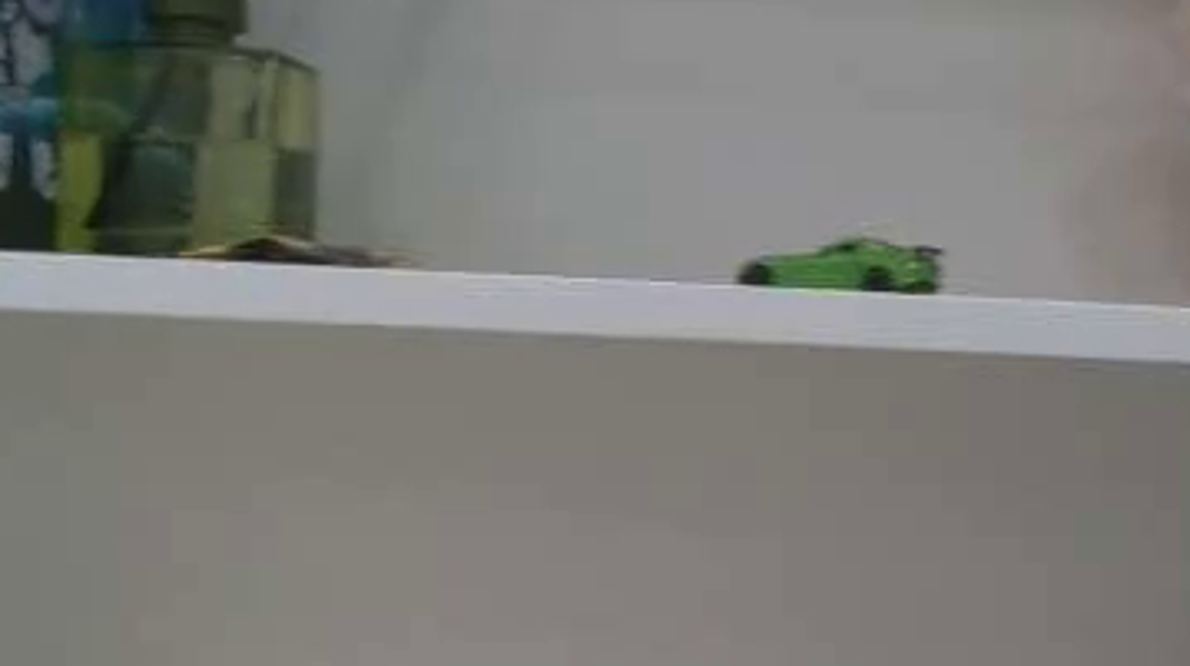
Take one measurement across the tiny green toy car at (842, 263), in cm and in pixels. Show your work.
Actual span: about 7.3 cm
Endpoints: (758, 259), (940, 269)
Span in pixels = sqrt((940 - 758)^2 + (269 - 259)^2) = 182 px
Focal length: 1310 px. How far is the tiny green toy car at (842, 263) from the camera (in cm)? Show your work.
Depth = focal length * actual span / span in pixels = 1310 * 7.3 / 182 = 52.5 cm
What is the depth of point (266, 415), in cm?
65.2
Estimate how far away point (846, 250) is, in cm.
51.4
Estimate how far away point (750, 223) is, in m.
0.658
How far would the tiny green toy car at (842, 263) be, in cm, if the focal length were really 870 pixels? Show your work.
Depth = focal length * actual span / span in pixels = 870 * 7.3 / 182 = 34.9 cm
